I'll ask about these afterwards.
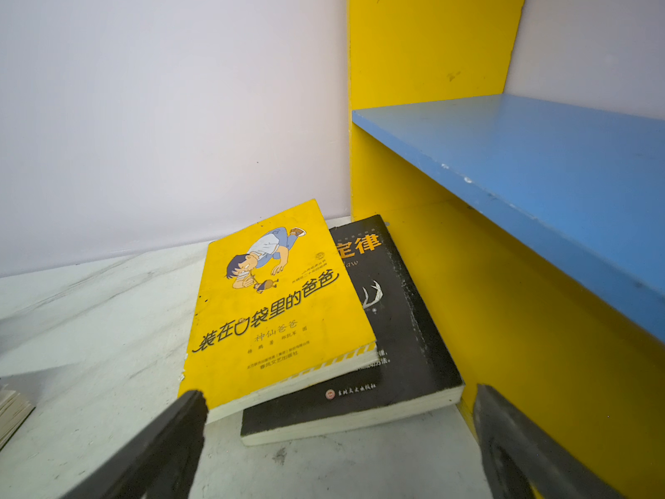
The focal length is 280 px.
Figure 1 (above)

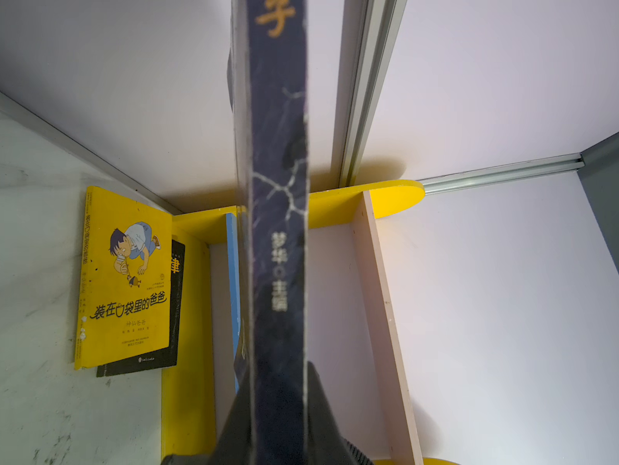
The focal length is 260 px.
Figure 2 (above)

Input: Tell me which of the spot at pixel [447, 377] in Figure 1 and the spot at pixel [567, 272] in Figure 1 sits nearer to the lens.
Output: The spot at pixel [567, 272] in Figure 1 is in front.
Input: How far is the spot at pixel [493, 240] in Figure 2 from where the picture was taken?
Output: The spot at pixel [493, 240] in Figure 2 sits about 68.3 cm away.
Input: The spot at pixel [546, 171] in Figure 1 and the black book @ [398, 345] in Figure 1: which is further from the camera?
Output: The black book @ [398, 345] in Figure 1, I'd say.
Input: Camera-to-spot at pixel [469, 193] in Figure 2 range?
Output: Estimated at 70.4 cm.
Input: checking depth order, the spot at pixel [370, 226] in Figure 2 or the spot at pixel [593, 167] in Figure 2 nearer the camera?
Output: The spot at pixel [370, 226] in Figure 2 is closer.
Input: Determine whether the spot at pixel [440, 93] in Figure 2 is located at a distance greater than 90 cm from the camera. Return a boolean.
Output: false
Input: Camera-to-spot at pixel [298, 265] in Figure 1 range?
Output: Somewhere near 27.4 cm.
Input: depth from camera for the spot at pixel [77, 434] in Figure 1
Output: Close to 19.8 cm.
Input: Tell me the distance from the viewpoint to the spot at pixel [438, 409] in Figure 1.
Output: Close to 19.6 cm.
